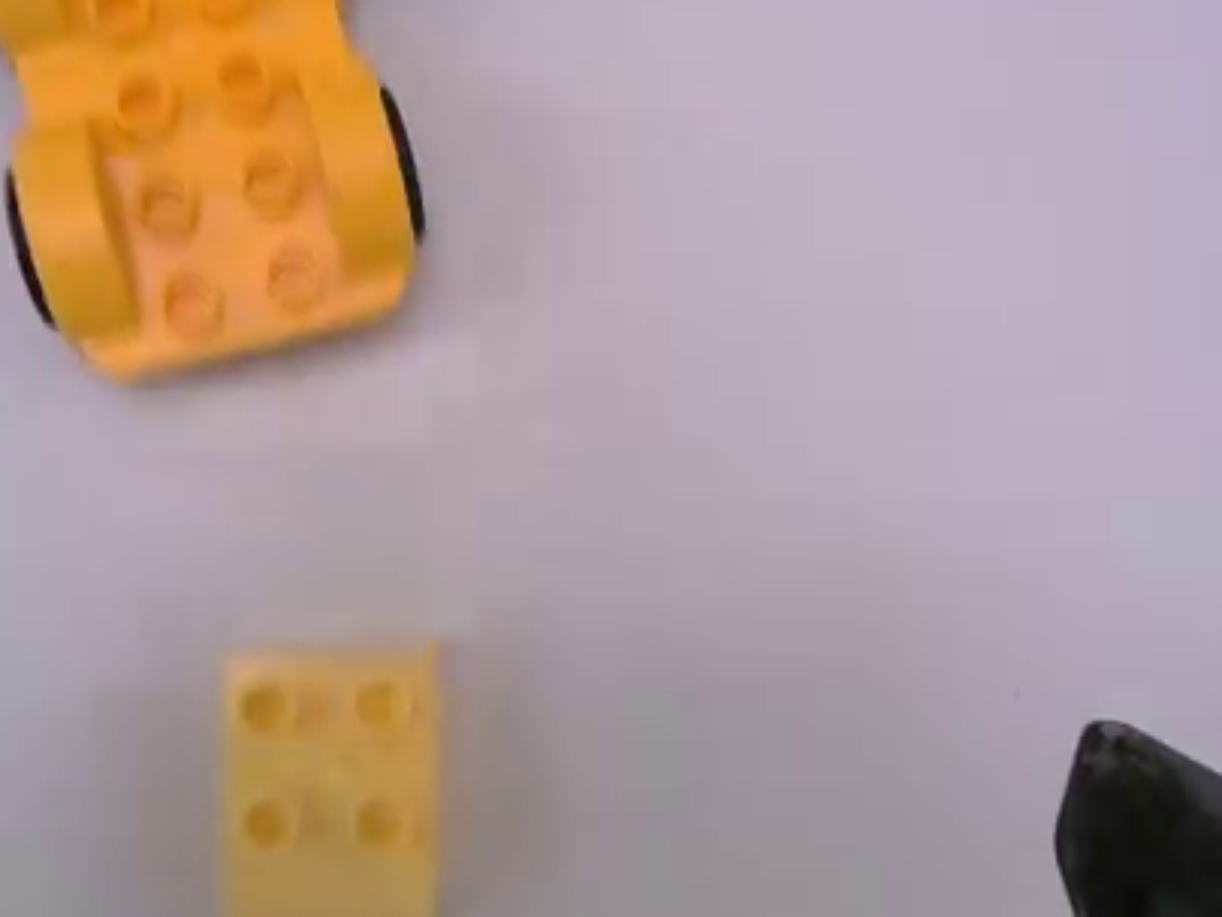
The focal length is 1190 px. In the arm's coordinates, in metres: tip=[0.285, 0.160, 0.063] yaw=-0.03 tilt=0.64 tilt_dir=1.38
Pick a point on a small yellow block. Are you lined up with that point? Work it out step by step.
Small yellow block: pixel (330, 806)
Where the gripper would land if lowered straight down: (427, 702)
Error right in the image: about -0.014 m
Error up in the image: about -0.013 m
Image right, in the arm's axes = (cos(yaw), sin(yaw)) = (cos(-0.03), sin(-0.03)) = (1.000, -0.030)
Image up, in the arm's axes = (-sin(yaw), cos(yaw)) = (0.030, 1.000)
Move = error right * image right + error up * image up = -0.014 * (1.000, -0.030) + (-0.013) * (0.030, 1.000) = (-0.014, -0.013) m
Target = tip + move = (0.285, 0.160) + (-0.014, -0.013) = (0.271, 0.147) m
Length of the move = sqrt((-0.014)^2 + (-0.013)^2) = 0.019 m
Lined up (within 0.02 m)? 0.019 < 0.02, so yes
